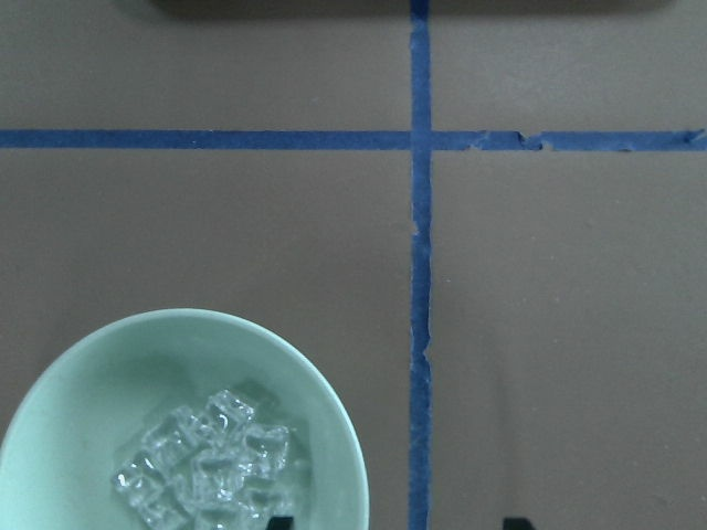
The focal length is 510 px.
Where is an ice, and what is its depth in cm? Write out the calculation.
Position in the image: (170, 442)
Opposite edges: (152, 454), (192, 424)
Size in the image = √((192 - 152)² + (454 - 424)²) = 50 px
Real size ≈ 2.2 cm
Distance = focal length × real size / size in the image = 510 × 2.2 / 50 = 22.4 cm
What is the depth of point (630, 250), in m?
0.241
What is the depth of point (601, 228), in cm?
24.3
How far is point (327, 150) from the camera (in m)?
0.255
